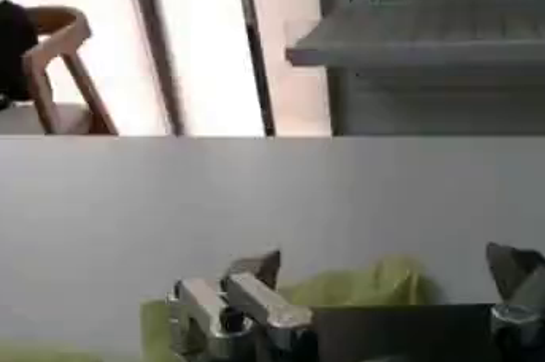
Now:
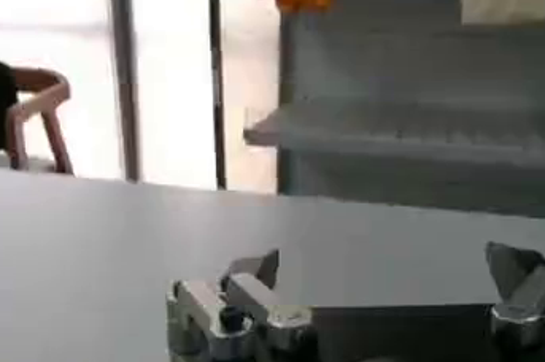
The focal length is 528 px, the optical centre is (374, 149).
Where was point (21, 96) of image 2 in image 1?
[40, 38]
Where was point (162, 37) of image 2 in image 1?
out of view
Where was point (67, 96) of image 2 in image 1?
[88, 33]
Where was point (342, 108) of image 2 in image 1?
[398, 10]
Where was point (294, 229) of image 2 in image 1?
[386, 193]
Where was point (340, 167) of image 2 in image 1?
[401, 81]
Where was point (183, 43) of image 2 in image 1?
out of view
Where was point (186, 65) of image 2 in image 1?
out of view
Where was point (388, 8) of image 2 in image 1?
out of view
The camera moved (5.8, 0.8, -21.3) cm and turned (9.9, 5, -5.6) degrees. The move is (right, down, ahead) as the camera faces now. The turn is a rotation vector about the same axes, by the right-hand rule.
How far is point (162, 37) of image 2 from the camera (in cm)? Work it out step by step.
In image 1: out of view, so can't triangulate
Estimated depth ~ 187.4 cm
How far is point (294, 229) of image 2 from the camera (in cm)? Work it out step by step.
In image 1: (386, 193)
Lens distortion: small
Corrected for the turn = (386, 193) rotated by (-9.9, -5, 5.6) degrees = (330, 286)
Parallax in y = 286 - 229 = 57 px
Pixels from centre = 286 - 149 = 137 px
Depth = (focal length * move down - pixels from centre * move ahead) / parallax = (528 * 0.8 - 137 * (-21.3)) / 57 = (422.4 - (-2918.1)) / 57 = 3340.5 / 57 = 58.6 cm
